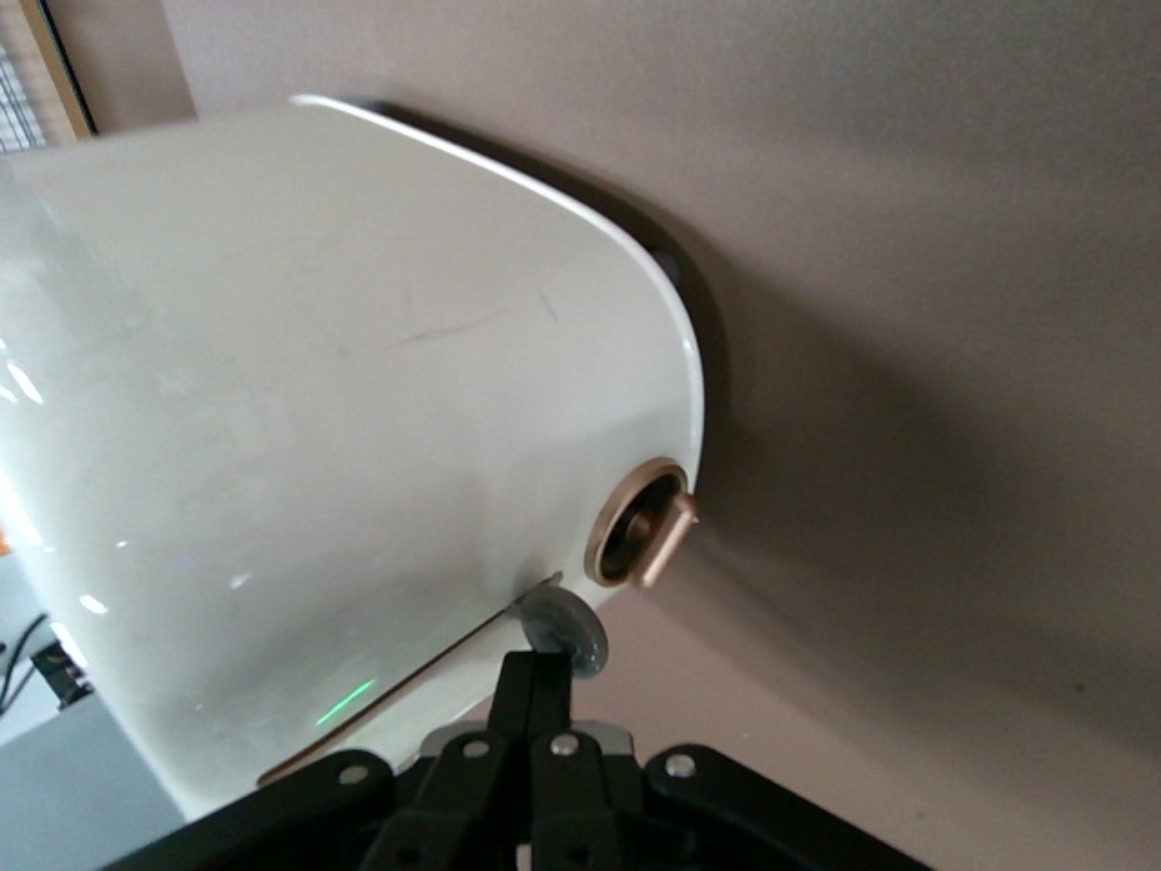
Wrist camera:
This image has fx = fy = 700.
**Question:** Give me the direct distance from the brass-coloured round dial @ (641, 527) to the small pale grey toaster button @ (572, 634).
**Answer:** 0.047 metres

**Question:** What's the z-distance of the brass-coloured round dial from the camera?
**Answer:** 0.192 metres

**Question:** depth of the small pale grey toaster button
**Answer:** 0.154 metres

